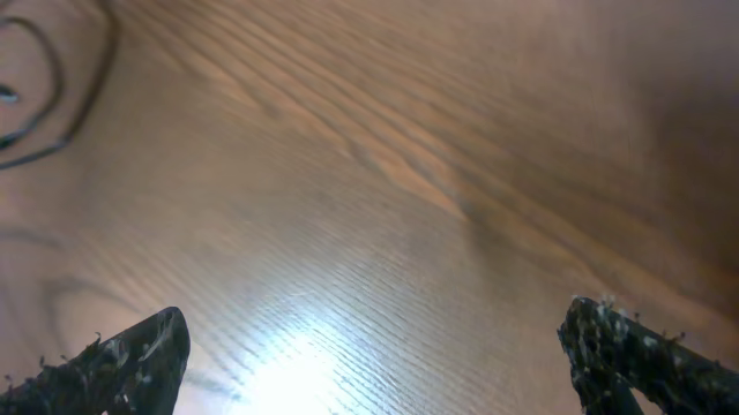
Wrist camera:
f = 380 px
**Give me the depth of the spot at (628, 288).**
22.3 centimeters

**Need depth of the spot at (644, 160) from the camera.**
23.3 centimeters

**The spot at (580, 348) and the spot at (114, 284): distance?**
32.9 centimeters

